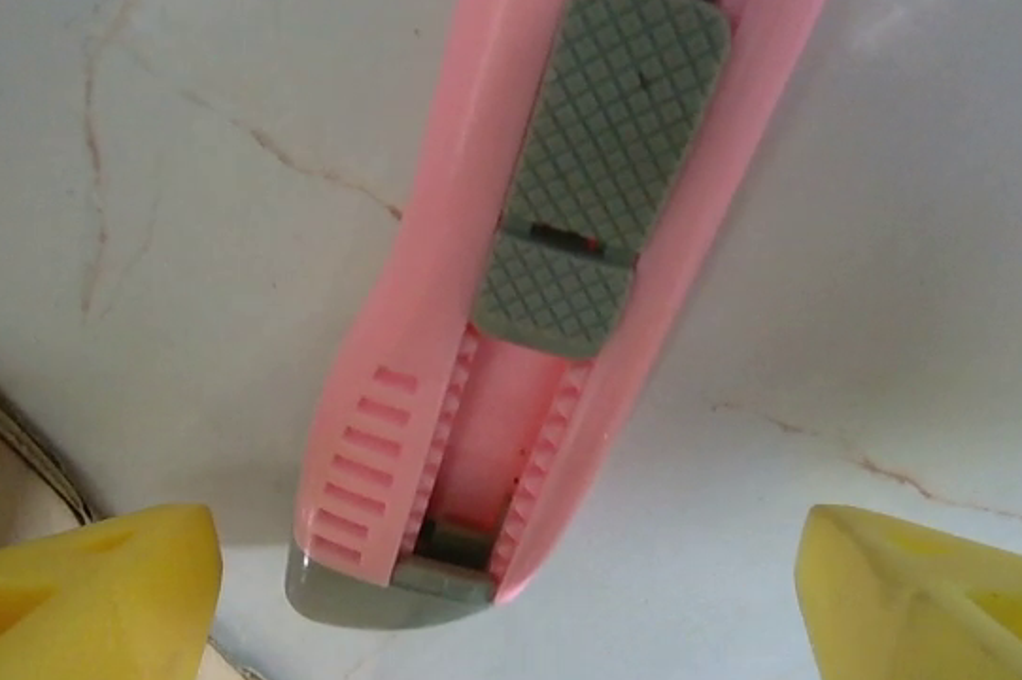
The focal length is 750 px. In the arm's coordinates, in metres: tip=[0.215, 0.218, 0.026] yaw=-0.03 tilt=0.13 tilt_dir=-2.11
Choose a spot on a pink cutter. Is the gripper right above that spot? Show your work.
Pink cutter: at (459, 441)
Going straight down, the gripper lands at: (512, 536)
Error right in the image ≈ -0.007 m
Error up in the image ≈ 0.014 m
Image right, in the arm's axes = (cos(yaw), sin(yaw)) = (cos(-0.03), sin(-0.03)) = (1.000, -0.030)
Image up, in the arm's axes = (-sin(yaw), cos(yaw)) = (0.030, 1.000)
Move = error right × image right + error up × image up = -0.007 × (1.000, -0.030) + 0.014 × (0.030, 1.000) = (-0.007, 0.014) m
New position = tip + move = (0.215, 0.218) + (-0.007, 0.014) = (0.208, 0.232) m
Length of the move = √((-0.007)² + 0.014²) = 0.016 m
Lined up (within 0.02 m)? 0.016 < 0.02, so yes
